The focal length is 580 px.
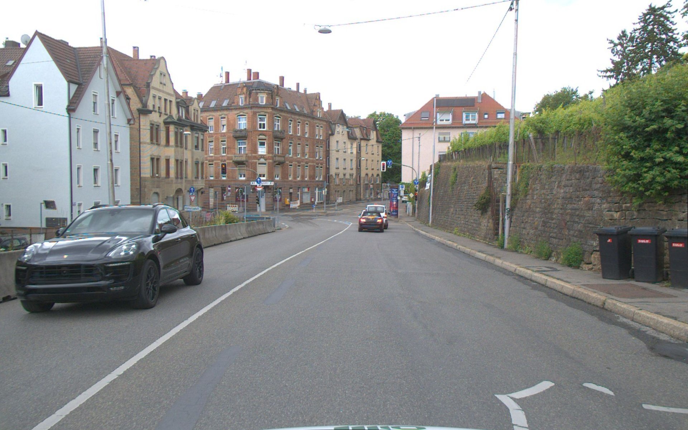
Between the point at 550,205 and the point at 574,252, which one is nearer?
the point at 574,252

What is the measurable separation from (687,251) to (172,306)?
9255mm

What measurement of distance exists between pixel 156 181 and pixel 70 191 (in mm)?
15883

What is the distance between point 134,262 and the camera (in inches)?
356

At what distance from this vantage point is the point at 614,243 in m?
12.1

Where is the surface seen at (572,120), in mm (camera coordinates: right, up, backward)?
(9295, 3630, -24138)

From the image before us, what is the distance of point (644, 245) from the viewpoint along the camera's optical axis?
11.6 metres

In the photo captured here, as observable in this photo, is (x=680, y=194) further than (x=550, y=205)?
No

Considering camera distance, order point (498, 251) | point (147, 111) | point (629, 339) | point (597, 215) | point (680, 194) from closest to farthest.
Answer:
point (629, 339), point (680, 194), point (597, 215), point (498, 251), point (147, 111)

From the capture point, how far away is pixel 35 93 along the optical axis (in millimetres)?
43556

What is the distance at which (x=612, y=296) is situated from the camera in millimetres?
10059

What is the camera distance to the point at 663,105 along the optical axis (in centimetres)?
1165

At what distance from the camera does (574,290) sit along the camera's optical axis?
11.2 meters

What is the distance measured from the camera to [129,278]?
8.89 m

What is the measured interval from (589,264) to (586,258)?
0.22 meters

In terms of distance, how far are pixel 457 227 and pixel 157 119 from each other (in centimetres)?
3786

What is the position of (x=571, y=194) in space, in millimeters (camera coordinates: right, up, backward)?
(6115, 444, -15979)

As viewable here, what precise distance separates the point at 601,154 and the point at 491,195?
480 inches

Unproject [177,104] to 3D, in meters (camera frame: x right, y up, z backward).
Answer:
(-19.21, 11.34, -64.49)

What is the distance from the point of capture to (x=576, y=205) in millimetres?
15506

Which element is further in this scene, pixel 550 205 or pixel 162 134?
pixel 162 134

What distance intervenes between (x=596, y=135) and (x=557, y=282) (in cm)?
472

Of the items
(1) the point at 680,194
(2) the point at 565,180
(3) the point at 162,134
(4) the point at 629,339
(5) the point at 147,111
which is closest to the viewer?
(4) the point at 629,339
